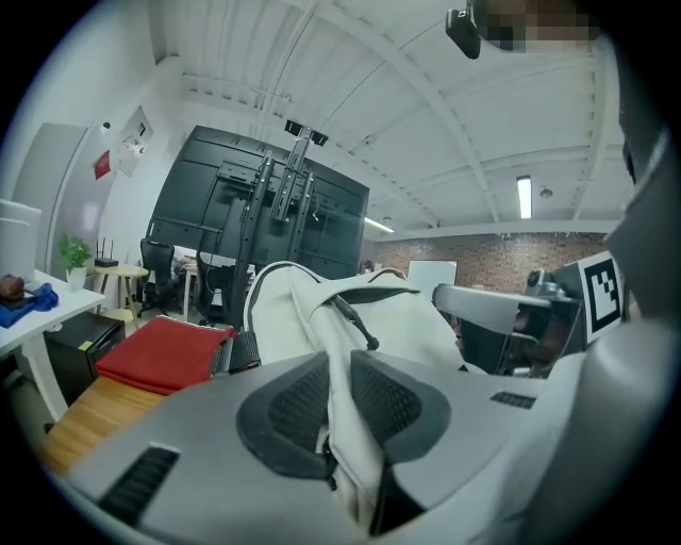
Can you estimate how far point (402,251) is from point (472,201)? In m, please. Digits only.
2.66
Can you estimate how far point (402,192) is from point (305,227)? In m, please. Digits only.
3.25
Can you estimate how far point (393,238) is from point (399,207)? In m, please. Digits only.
1.43
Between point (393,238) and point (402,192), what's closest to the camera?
point (402,192)
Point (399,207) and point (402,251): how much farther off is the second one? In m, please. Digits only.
1.13
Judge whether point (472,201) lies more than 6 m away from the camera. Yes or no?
no
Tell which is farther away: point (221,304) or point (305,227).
point (221,304)
